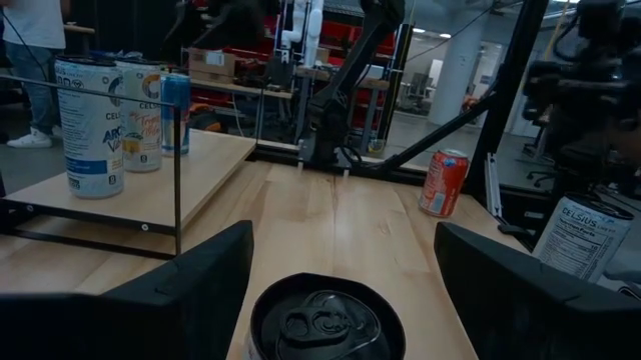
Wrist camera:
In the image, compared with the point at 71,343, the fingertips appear higher.
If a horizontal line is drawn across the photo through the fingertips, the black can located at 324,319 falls below it.
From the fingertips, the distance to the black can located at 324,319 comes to 3.2 cm.
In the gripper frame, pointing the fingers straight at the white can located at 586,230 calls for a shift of 23.0 cm to the right and 8.5 cm down.
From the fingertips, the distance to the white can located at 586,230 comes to 29.6 cm.
